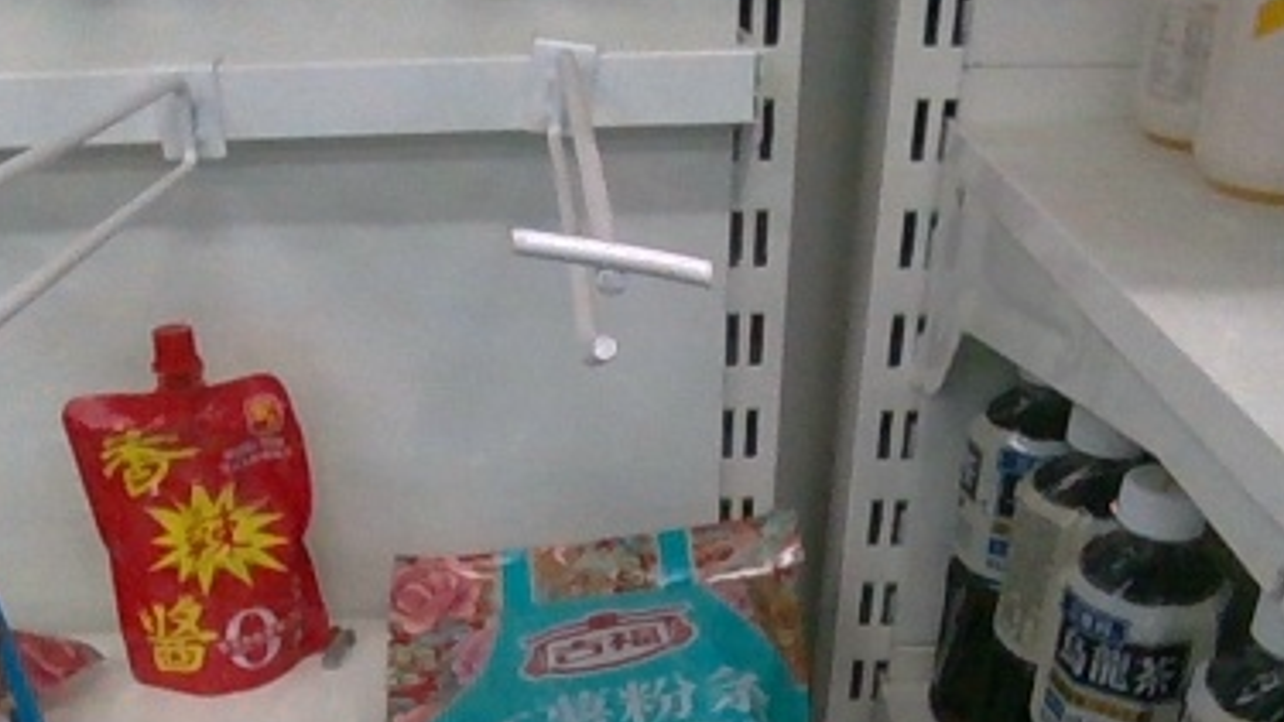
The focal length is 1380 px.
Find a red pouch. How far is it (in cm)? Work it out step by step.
Pixel: (193, 467)
Opposite edges: (102, 535), (310, 479)
Apparent span = sqrt((310 - 102)^2 + (535 - 479)^2) = 215 px
Actual span: about 9.4 cm
Distance from the camera = focal length * actual span / apparent span = 1380 * 9.4 / 215 = 60.3 cm
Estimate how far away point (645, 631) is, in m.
0.604
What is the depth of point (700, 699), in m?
0.549
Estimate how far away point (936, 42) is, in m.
0.579
